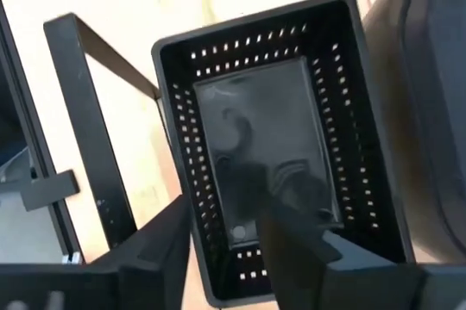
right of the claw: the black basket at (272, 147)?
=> Yes
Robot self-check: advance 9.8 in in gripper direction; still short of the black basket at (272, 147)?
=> No
